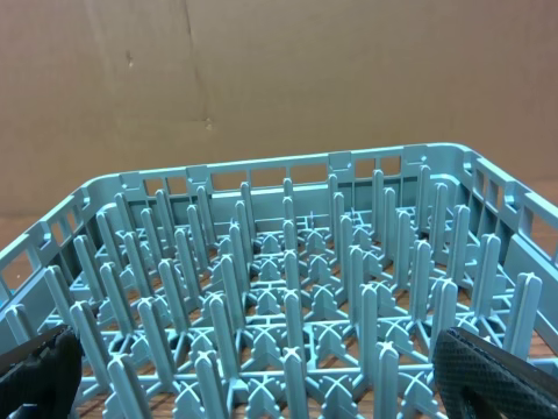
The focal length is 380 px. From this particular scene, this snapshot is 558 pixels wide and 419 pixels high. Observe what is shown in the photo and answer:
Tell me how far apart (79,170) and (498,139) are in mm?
670

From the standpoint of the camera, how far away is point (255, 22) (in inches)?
20.27

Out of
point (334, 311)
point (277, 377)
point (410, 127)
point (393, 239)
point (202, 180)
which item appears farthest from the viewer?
point (410, 127)

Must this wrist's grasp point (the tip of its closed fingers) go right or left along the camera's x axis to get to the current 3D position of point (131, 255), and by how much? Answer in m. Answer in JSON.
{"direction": "left", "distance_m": 0.146}

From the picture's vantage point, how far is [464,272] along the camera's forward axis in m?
0.379

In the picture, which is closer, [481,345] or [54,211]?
[481,345]

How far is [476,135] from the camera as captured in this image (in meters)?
0.571

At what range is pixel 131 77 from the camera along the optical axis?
0.555m

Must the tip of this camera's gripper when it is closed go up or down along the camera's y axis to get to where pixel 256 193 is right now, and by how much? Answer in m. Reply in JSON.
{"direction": "up", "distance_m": 0.056}

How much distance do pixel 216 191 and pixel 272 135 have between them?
13.8cm

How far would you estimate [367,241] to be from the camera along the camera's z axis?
450 mm

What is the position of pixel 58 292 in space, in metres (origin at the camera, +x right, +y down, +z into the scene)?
(-0.206, 0.078, 0.340)

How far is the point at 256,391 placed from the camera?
0.275m

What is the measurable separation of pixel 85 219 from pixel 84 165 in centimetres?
20.8

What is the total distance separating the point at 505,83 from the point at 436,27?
4.98 inches

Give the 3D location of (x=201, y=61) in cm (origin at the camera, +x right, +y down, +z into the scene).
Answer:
(-11.3, -21.5, 54.0)

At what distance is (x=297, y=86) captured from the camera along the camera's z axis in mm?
551

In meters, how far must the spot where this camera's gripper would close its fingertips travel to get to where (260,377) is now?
0.222

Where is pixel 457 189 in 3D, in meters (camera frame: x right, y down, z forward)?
(0.214, -0.025, 0.465)

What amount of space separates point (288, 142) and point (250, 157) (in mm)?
66

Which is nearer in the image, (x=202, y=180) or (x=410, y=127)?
(x=202, y=180)

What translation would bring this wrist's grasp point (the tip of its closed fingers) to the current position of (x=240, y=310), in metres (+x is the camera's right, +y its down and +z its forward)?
(-0.029, 0.055, 0.240)

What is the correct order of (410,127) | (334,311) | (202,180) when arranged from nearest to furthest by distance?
(334,311), (202,180), (410,127)

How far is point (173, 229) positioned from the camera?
1.627ft

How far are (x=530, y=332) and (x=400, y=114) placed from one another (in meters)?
0.364

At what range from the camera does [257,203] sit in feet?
1.675

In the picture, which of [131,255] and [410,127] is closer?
[131,255]
